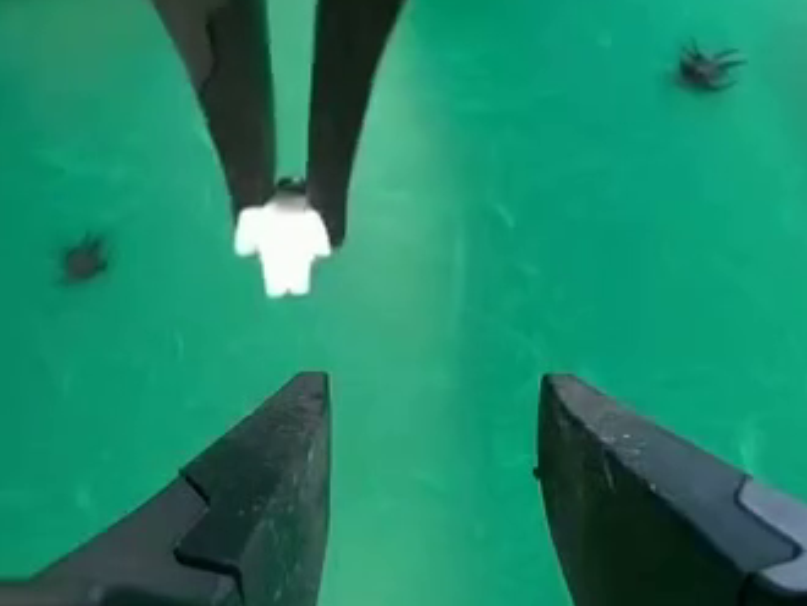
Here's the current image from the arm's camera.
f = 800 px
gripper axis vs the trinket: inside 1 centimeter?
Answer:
no
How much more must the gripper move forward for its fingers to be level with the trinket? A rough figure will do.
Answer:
5 centimeters
